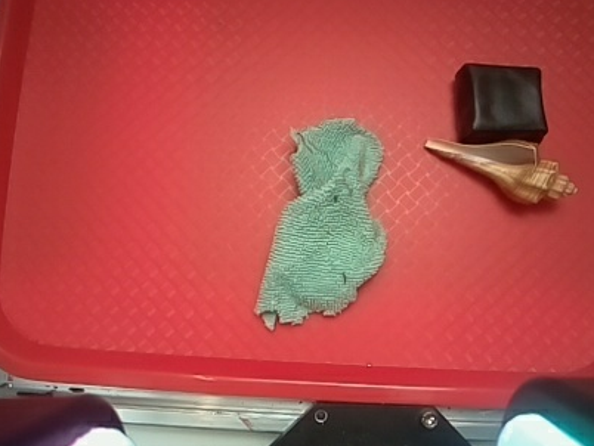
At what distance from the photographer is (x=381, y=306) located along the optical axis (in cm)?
30.3

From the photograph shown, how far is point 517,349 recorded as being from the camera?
0.977 feet

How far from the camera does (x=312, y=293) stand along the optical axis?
298 millimetres

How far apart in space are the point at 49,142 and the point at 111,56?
0.235 feet

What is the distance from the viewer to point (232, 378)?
0.931 feet

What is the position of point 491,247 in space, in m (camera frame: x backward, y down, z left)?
(-0.308, 0.015, -0.124)

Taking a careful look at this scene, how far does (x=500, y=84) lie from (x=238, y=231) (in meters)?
0.188

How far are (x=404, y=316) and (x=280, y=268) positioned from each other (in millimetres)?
83

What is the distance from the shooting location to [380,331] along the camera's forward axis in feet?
0.986

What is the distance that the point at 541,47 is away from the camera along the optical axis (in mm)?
329

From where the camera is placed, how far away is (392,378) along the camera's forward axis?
28.5cm

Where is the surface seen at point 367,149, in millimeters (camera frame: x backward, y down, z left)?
(-314, -47, -45)

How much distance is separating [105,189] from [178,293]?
0.084m

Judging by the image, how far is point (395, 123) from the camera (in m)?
0.321

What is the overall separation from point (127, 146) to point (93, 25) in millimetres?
92

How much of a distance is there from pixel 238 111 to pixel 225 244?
8.8cm

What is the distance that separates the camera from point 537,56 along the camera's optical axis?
1.074ft

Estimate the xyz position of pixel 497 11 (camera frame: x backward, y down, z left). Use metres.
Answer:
(-0.333, -0.146, -0.137)
